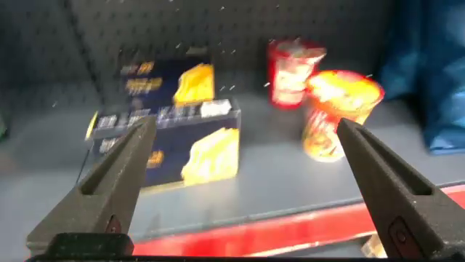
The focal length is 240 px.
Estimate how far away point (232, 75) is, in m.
0.469
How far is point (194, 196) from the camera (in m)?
0.298
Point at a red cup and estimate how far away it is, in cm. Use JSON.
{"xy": [291, 69], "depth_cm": 39.8}
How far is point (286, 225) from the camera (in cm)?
27.6
